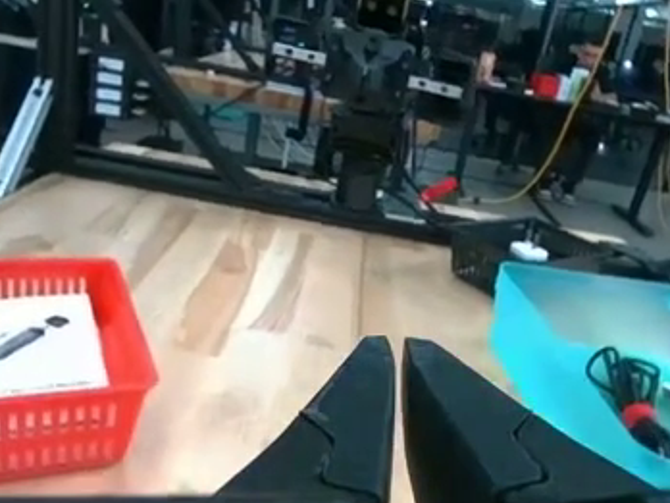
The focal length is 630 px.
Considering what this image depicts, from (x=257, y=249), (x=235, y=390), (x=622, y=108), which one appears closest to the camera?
(x=235, y=390)

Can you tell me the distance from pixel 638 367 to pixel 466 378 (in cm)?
45.8

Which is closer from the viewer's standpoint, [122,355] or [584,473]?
[584,473]

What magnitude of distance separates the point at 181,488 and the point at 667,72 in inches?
171.22

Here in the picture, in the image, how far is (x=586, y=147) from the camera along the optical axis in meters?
4.083

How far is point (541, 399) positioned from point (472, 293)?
21.3cm

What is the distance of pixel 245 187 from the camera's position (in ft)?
2.420

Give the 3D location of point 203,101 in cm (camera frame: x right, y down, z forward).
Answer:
(-35.8, -40.9, 172.9)

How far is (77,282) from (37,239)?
18.7 cm

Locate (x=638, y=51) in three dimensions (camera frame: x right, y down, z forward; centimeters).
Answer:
(191.6, -126.4, 392.8)

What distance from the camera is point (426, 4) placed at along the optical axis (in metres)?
0.579

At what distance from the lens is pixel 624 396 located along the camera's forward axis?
446 mm

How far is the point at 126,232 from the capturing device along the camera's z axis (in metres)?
0.610

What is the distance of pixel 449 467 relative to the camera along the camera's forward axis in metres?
0.076

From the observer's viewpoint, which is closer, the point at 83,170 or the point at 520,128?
the point at 83,170

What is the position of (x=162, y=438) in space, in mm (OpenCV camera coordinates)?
(-95, 103, 347)

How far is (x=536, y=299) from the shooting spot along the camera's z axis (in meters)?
0.530

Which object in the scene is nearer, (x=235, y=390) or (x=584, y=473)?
(x=584, y=473)

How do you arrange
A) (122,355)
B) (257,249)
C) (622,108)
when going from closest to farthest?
(122,355), (257,249), (622,108)

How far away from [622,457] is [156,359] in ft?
0.945

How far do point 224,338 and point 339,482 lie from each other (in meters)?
0.410

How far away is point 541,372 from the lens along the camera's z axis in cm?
41.6

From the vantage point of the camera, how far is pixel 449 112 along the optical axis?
1.888 ft
